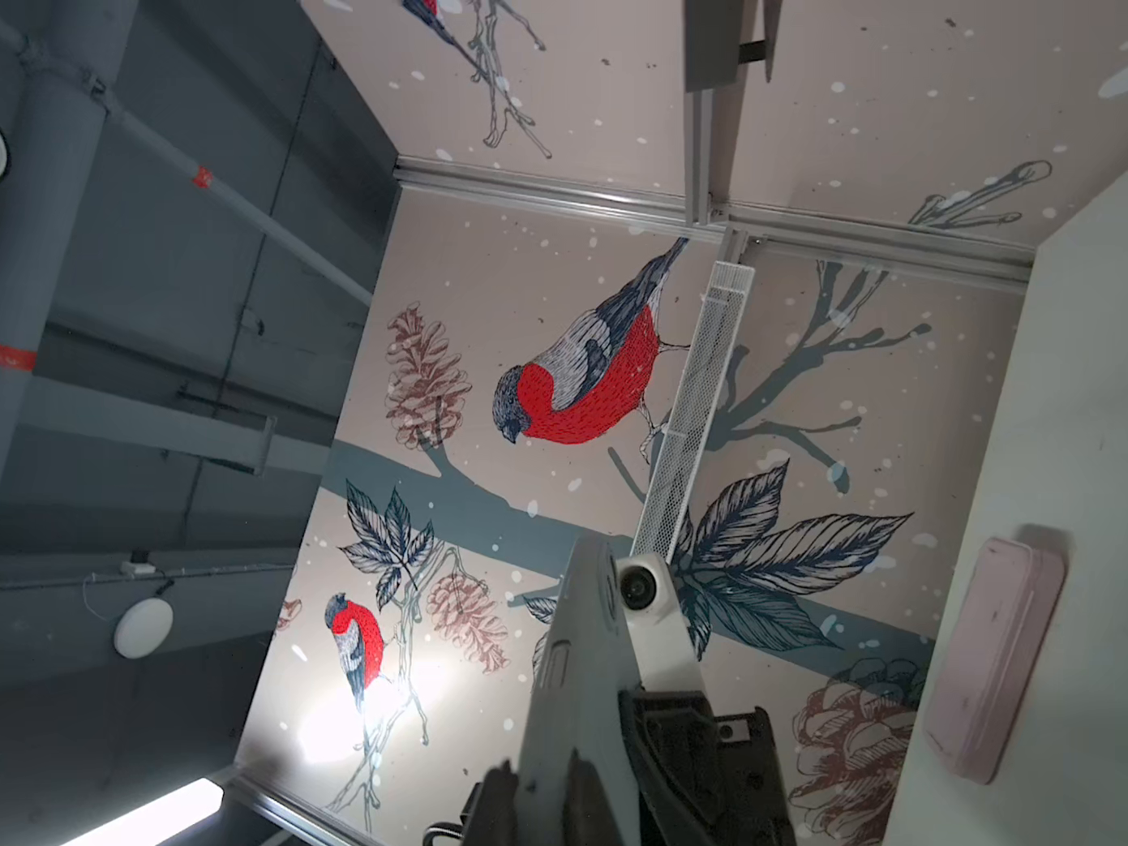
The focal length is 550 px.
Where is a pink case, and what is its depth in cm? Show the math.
Pixel: (1017, 579)
Edges: (952, 771), (1028, 546)
Span in the image = sqrt((1028 - 952)**2 + (771 - 546)**2) = 237 px
Physical span ~ 19.7 cm
Distance from the camera = focal length * physical span / span in the image = 550 * 19.7 / 237 = 45.7 cm
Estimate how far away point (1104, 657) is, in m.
0.39
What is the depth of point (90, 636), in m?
2.09
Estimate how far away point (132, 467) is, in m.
2.65
